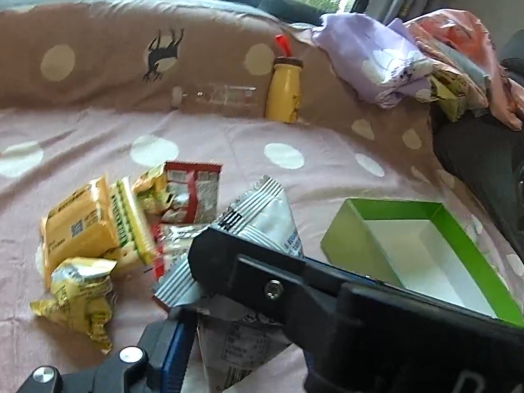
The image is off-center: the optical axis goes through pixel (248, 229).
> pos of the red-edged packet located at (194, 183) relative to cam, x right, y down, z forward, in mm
(-61, -42, 319)
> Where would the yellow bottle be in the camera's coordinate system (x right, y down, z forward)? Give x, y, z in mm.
(68, -271, 574)
